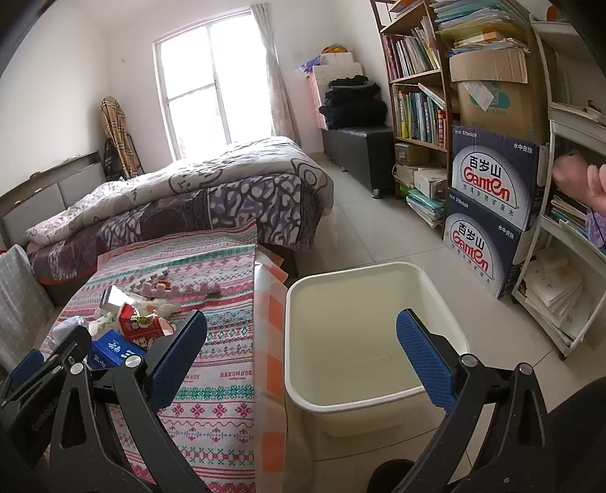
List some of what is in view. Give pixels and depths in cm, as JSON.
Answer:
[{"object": "bookshelf", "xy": [416, 76], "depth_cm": 69.0}, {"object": "white bin", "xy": [363, 334], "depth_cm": 42.9}]

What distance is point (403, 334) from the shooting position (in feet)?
0.310

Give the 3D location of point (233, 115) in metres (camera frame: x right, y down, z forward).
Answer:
(-0.812, -1.535, 2.318)

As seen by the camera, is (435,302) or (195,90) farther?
(195,90)

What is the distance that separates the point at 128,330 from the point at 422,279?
1.527ft

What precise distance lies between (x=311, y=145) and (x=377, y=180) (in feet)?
4.989

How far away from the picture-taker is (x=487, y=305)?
530mm

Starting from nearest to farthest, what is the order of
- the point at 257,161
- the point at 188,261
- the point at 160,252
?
the point at 188,261, the point at 160,252, the point at 257,161

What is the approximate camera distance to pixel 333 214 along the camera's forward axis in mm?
1222

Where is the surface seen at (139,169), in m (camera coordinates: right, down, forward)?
(-2.080, -0.997, 2.299)

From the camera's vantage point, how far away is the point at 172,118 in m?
2.213

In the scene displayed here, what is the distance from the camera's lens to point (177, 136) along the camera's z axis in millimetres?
2334

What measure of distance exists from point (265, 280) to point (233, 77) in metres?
2.710

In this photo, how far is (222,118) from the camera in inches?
90.39

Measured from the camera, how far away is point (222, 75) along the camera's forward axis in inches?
80.21

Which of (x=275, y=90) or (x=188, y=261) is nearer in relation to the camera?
(x=188, y=261)

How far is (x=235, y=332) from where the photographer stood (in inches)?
11.94

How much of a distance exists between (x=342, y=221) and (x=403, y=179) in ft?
1.309
